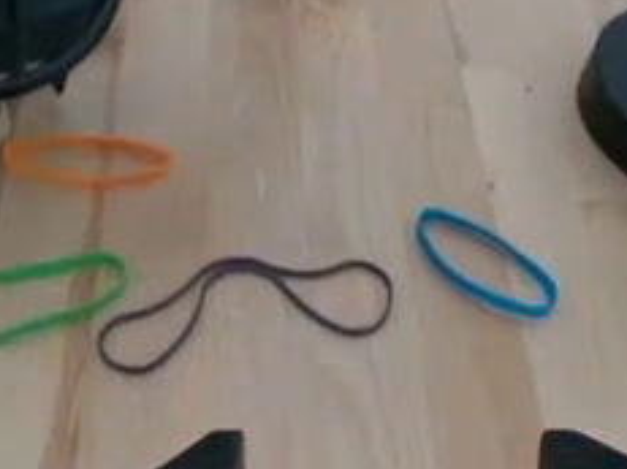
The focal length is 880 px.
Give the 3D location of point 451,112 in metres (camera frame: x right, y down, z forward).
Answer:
(0.073, -0.064, 0.477)

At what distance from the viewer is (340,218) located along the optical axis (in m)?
0.42

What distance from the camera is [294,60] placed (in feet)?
1.61

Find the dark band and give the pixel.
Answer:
(242,267)

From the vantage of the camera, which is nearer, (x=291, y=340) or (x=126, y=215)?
(x=291, y=340)

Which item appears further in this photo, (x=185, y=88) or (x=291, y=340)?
(x=185, y=88)

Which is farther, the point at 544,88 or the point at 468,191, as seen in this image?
the point at 544,88

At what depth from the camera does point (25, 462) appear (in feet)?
1.04

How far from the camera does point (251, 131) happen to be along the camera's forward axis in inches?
17.68

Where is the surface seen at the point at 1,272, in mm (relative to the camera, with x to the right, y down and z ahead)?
(-134, 17, 373)

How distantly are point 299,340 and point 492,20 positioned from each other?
0.27 metres

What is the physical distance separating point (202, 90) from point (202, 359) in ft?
0.54

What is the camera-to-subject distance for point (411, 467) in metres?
0.34

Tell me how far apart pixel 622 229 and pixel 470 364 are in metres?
0.12

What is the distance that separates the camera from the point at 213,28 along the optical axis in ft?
1.64

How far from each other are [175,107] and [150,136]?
25 mm

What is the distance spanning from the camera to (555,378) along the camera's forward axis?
1.219 ft

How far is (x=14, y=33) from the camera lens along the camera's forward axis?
0.32m

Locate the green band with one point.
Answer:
[42, 294]
